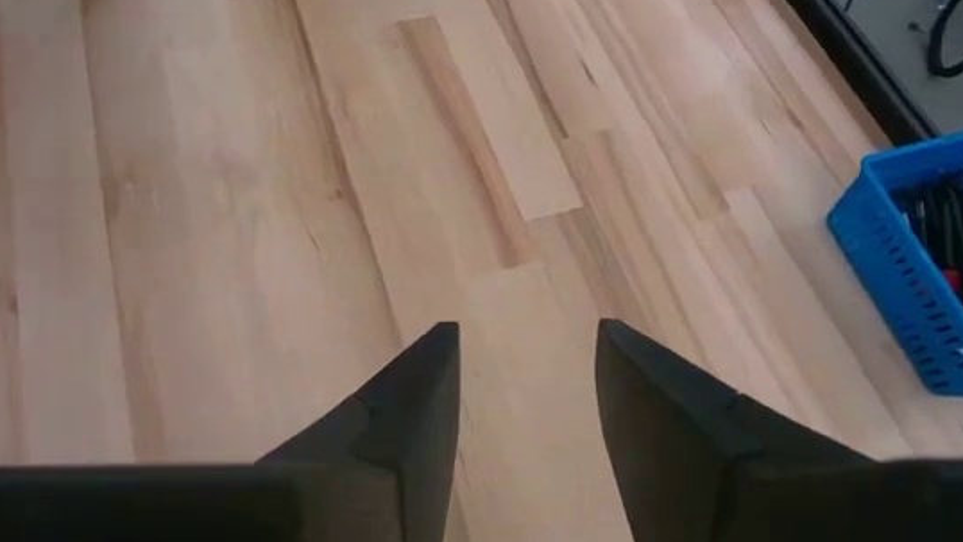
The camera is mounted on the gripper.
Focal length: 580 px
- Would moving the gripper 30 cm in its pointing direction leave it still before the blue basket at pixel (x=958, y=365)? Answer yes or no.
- No.
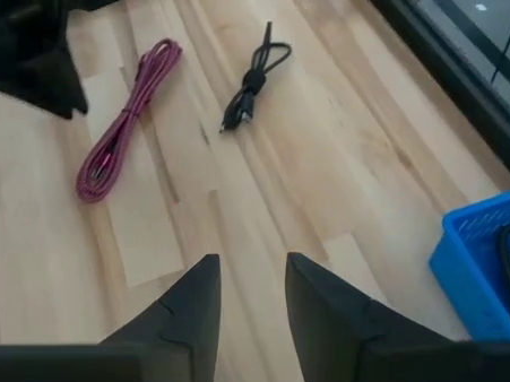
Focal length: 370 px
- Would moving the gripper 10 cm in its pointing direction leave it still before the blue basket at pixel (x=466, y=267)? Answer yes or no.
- No.
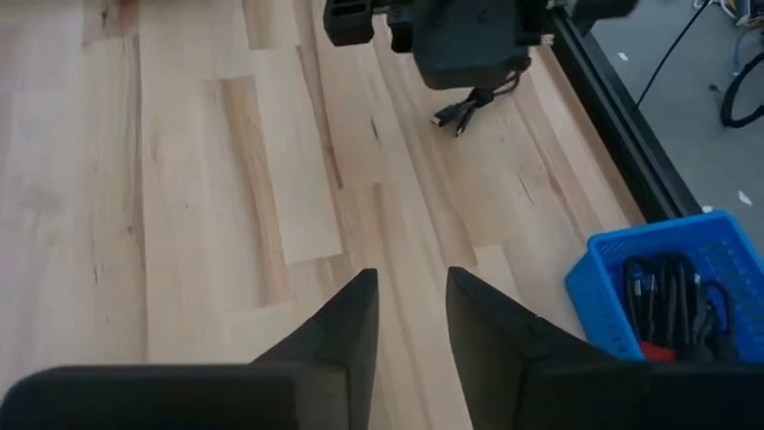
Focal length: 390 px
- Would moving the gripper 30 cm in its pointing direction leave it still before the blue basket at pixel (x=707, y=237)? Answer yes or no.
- No.
